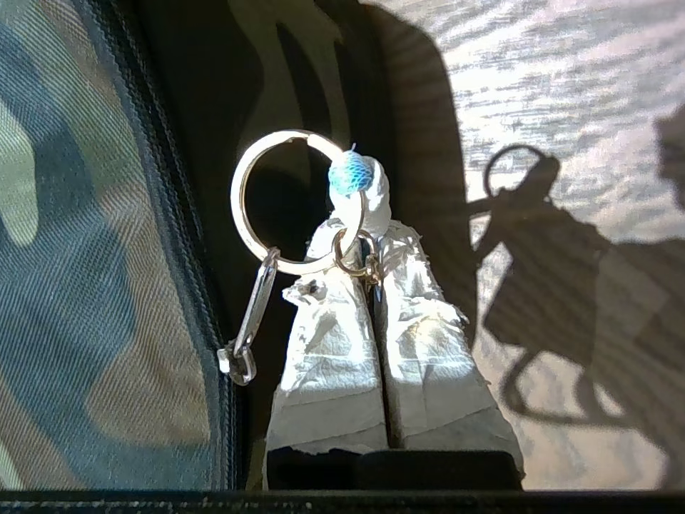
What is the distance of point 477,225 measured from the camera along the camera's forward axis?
227 mm

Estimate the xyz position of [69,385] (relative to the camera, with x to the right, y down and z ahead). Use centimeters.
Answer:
(-8.3, 3.9, 13.6)

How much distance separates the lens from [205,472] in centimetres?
12.5

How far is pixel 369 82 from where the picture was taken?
206 millimetres

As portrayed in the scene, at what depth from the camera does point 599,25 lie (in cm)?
18.9

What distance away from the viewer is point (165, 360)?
4.78 inches

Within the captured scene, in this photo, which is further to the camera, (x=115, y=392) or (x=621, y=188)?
(x=621, y=188)

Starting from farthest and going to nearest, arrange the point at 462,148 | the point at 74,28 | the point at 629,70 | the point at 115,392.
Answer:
the point at 462,148 > the point at 629,70 > the point at 115,392 > the point at 74,28

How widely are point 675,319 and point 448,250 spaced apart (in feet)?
0.325

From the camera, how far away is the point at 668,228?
0.631 ft

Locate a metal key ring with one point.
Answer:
[248,236]

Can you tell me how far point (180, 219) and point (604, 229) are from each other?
18.0 centimetres

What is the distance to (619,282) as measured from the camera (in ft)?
0.670

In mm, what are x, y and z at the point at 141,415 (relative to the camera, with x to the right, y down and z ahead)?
(-58, 45, 130)

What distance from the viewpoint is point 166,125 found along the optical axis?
0.103 meters

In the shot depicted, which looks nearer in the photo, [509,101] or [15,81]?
[15,81]

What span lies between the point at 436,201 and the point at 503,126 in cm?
4.6

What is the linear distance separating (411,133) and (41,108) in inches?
6.35
